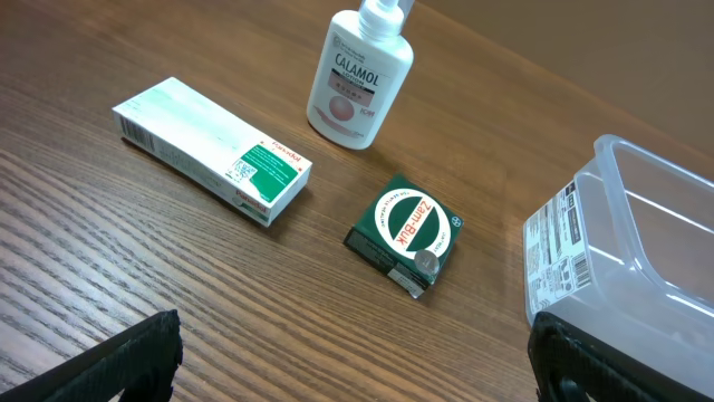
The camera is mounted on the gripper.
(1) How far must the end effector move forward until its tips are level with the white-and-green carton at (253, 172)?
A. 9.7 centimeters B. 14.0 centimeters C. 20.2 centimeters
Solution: B
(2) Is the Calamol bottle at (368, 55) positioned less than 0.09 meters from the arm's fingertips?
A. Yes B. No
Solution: B
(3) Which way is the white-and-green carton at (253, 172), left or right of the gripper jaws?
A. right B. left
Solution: B
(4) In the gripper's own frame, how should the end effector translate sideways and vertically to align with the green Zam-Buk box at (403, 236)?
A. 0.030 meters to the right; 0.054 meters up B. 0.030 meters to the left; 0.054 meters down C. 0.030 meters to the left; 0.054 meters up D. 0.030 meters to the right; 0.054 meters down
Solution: D
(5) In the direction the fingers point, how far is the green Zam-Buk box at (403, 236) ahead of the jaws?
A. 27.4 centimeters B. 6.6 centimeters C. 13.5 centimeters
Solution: C
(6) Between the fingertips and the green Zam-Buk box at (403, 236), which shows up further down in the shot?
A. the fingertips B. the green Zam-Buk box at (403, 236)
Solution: A
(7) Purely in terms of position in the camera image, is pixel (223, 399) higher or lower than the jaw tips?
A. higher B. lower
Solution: B
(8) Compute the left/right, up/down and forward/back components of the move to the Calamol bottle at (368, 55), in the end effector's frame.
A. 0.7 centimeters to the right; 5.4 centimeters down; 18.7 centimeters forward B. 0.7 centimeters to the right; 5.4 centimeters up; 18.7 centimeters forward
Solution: B
